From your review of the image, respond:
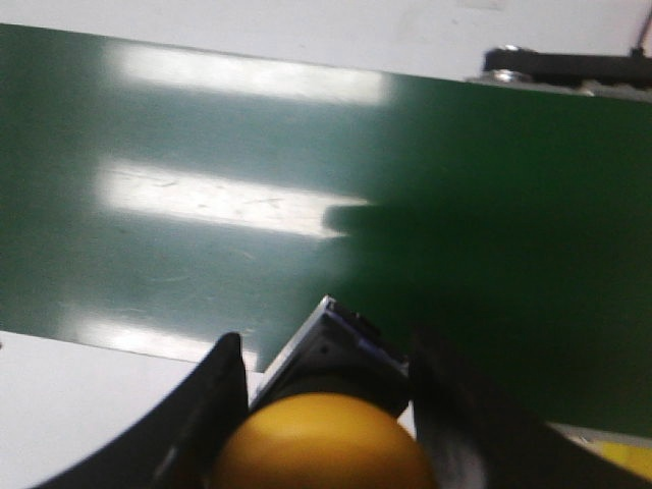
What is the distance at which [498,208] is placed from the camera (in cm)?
22.5

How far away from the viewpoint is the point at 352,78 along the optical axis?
22.9 centimetres

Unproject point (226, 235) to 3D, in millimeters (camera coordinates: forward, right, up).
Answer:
(237, -45, -1)

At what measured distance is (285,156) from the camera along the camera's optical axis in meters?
0.233

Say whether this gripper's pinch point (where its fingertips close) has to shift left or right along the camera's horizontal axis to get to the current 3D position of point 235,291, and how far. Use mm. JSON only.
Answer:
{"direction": "left", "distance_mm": 44}

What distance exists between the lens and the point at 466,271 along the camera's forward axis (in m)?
0.227

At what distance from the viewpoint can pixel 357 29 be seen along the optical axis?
30.2cm

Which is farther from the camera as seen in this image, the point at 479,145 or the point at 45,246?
the point at 45,246

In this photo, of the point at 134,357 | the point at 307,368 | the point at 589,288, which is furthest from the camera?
the point at 134,357

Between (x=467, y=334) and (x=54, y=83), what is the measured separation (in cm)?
22.7

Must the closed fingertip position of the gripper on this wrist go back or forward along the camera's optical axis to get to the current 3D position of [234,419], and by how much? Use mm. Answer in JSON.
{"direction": "back", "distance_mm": 20}

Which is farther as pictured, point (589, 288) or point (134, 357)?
point (134, 357)

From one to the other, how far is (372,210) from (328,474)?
160 mm

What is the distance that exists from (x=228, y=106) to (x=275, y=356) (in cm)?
11.9

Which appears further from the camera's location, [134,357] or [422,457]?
[134,357]

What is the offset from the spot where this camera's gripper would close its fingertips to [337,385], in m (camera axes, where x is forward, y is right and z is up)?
(-0.003, 0.000, -0.002)

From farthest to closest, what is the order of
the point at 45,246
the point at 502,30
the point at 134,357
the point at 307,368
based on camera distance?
1. the point at 134,357
2. the point at 502,30
3. the point at 45,246
4. the point at 307,368

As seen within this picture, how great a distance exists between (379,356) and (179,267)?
0.149m

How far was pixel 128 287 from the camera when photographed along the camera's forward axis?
24.2 cm

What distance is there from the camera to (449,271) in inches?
8.94

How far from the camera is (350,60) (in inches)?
11.90

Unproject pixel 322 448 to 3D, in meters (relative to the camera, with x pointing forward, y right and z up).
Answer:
(0.081, 0.000, -0.035)

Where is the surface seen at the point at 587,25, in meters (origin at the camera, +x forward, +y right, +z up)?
(0.288, 0.151, 0.118)

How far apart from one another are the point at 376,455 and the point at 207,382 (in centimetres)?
3.1

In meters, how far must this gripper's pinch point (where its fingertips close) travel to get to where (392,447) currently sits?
0.035

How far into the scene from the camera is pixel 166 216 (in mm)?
239

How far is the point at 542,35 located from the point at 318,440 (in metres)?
0.285
